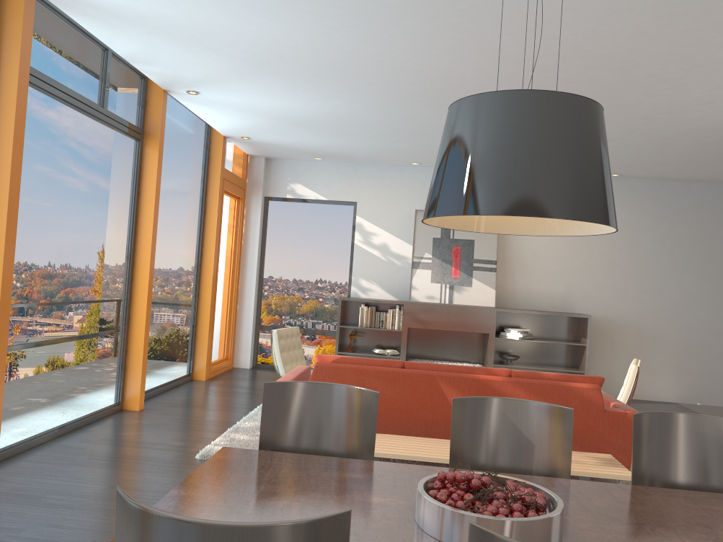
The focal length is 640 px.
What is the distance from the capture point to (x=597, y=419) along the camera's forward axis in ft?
14.6

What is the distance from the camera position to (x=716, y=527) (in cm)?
202

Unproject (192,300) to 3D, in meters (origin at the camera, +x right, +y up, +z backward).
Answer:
(-2.13, -0.37, -8.06)

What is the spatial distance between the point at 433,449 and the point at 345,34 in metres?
2.92

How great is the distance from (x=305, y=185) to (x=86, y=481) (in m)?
6.12

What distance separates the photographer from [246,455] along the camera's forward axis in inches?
96.7

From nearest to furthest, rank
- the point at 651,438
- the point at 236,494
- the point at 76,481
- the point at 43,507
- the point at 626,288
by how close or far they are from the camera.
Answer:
the point at 236,494 < the point at 651,438 < the point at 43,507 < the point at 76,481 < the point at 626,288

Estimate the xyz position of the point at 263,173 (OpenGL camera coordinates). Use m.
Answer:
(-1.46, 1.45, -9.48)

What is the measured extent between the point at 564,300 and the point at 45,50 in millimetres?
7217

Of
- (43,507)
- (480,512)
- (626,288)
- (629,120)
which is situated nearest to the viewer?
(480,512)

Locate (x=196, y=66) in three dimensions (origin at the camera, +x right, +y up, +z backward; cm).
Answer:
(-142, 176, -548)

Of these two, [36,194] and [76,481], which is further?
[36,194]

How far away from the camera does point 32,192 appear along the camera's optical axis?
458cm

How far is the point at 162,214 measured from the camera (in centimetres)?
693

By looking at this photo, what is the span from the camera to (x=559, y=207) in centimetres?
163

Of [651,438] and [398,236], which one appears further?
[398,236]

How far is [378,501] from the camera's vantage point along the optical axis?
6.70 ft

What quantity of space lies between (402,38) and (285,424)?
3.02m

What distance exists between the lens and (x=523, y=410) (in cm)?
263

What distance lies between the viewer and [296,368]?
211 inches

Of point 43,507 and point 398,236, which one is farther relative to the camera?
point 398,236

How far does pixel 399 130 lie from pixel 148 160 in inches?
108

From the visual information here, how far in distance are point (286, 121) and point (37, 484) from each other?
180 inches
